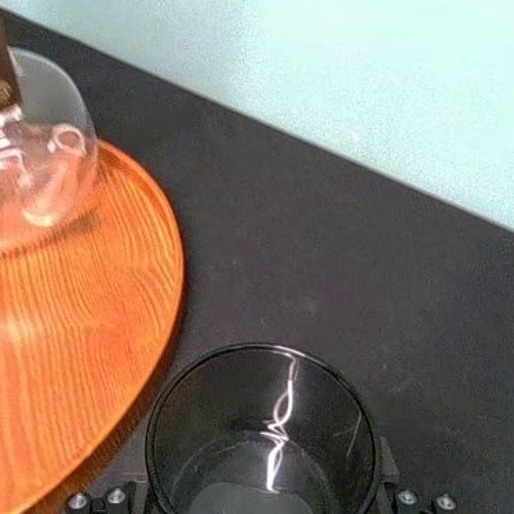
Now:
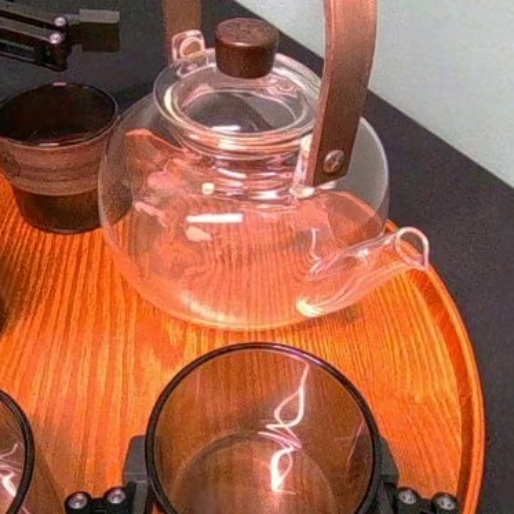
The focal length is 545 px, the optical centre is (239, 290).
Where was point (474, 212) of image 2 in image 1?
[194, 129]
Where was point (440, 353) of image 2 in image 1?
[161, 233]
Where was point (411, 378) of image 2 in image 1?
[138, 255]
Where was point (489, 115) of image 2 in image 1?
[193, 50]
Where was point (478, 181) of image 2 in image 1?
[198, 105]
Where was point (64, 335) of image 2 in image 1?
out of view
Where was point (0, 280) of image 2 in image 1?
out of view
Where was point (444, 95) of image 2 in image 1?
[159, 43]
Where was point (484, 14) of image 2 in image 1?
out of view
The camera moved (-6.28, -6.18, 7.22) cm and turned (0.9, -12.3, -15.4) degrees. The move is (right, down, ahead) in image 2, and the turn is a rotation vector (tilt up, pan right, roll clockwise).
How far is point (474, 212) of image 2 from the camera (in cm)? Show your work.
Same point in image 1: (194, 129)
Lens distortion: small
Without the rotation = (194, 129) rotated by (-0.9, 12.3, 15.4) degrees = (354, 146)
Parallax in x = 354 - 474 = -120 px
Pixels from centre = 354 - 239 = 115 px
Depth = (focal length · move right - pixels from centre · move ahead) / parallax = (545 · (-6.28) - 115 · 7.22) / (-120) = (-3422.6 - 830.3) / (-120) = -4252.9 / (-120) = 35.4 cm
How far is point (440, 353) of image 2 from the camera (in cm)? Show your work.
Same point in image 1: (161, 233)
Lens distortion: small
Without the rotation = (161, 233) rotated by (-0.9, 12.3, 15.4) degrees = (294, 239)
Parallax in x = 294 - 440 = -146 px
Pixels from centre = 294 - 239 = 55 px
Depth = (focal length · move right - pixels from centre · move ahead) / parallax = (545 · (-6.28) - 55 · 7.22) / (-146) = (-3422.6 - 397.1) / (-146) = -3819.7 / (-146) = 26.2 cm
